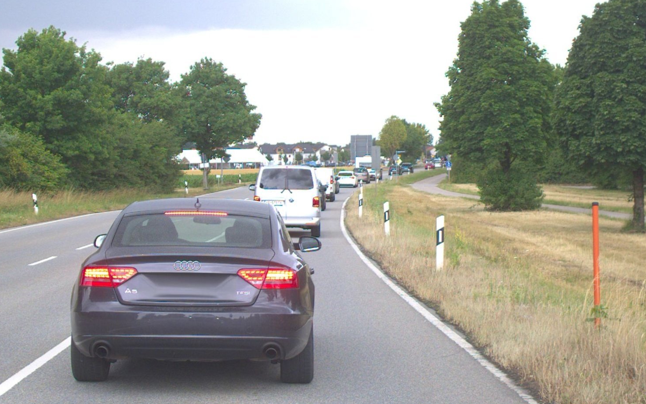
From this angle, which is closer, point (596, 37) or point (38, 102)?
point (596, 37)

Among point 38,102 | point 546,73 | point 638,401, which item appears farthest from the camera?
point 38,102

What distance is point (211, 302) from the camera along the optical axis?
10271 mm

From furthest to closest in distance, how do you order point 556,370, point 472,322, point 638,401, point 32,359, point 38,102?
point 38,102, point 472,322, point 32,359, point 556,370, point 638,401

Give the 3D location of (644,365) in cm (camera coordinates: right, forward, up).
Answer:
(225, 1059, -114)

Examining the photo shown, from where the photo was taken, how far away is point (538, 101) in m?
72.2

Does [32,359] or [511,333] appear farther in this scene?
[511,333]

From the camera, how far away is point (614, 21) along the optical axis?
5347cm

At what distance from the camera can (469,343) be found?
14.8 meters

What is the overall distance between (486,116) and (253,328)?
207 ft

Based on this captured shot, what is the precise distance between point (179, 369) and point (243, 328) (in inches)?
20.5

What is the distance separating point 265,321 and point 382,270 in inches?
659

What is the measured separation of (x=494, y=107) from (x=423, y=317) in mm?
55580

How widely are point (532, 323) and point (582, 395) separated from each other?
500 centimetres

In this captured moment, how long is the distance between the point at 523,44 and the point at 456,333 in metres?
58.5

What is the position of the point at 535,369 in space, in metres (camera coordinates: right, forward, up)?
(1.70, 12.05, -1.33)

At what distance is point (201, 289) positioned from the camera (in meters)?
10.2

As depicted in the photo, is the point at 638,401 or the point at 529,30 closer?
the point at 638,401

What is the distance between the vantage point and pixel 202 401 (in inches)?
418

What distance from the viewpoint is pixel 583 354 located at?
11.9 m

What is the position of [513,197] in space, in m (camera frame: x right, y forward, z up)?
(9.29, 73.56, 0.21)

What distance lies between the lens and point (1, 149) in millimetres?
62896

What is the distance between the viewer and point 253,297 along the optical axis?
10.3 metres
